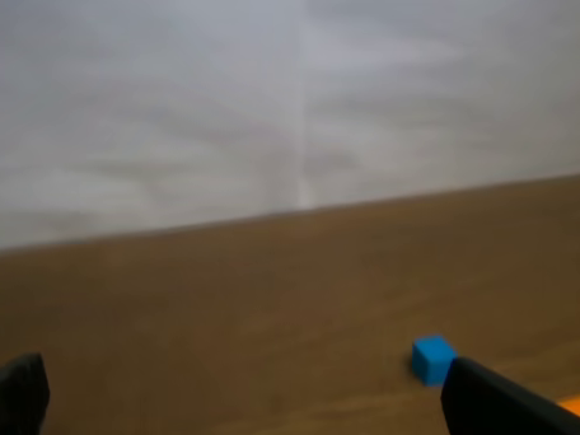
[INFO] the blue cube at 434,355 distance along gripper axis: 20.6 centimetres
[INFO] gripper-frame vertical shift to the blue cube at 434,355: 17.9 centimetres down
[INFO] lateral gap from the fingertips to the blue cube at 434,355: 15.3 centimetres right
